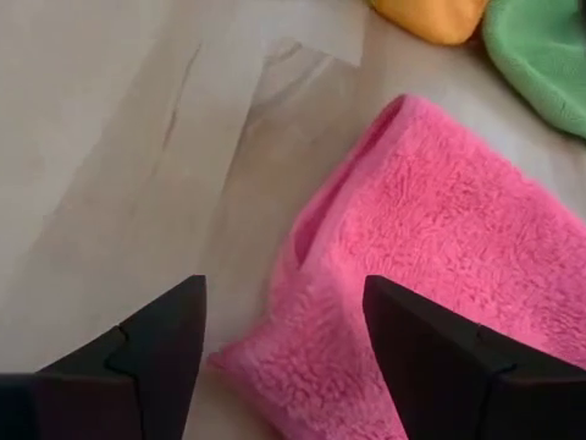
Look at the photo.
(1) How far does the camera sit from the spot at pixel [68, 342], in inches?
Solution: 3.9 inches
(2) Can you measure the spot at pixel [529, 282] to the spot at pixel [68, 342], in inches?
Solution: 6.5 inches
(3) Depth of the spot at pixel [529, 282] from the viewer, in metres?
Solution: 0.165 metres
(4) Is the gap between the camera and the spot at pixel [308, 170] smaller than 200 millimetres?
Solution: yes
